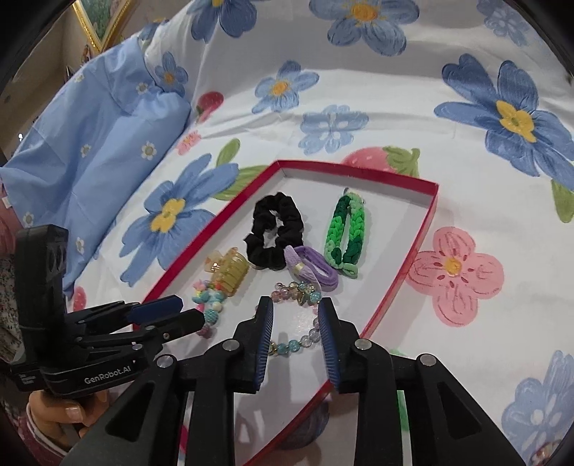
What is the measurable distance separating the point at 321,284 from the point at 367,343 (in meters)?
0.086

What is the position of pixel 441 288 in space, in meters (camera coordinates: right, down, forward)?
(0.109, 0.031, 0.132)

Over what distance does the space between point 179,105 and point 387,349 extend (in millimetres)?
709

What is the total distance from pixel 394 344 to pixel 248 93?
518mm

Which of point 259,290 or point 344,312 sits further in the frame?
point 259,290

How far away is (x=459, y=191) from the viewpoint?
162mm

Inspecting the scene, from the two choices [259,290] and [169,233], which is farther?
[169,233]

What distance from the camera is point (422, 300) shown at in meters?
0.134

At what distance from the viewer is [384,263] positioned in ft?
0.536

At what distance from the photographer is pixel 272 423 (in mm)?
116

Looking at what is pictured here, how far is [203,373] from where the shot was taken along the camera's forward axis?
0.062 m

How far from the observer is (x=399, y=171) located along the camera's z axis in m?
0.201

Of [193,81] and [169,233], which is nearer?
[169,233]

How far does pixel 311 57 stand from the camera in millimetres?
295

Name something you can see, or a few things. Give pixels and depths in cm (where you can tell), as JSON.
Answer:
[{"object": "red-rimmed white tray", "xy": [428, 214], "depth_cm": 14.2}, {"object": "blue pillow", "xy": [93, 151]}, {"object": "purple hair tie", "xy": [312, 270]}, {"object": "clear pastel bead bracelet", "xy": [297, 318]}, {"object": "black scrunchie", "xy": [274, 229], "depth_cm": 22.4}, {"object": "chunky pastel bead bracelet", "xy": [210, 305]}]

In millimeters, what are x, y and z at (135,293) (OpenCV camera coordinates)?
(-223, 68, 252)

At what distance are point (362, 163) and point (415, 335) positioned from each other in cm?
18.9

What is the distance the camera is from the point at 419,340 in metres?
0.119
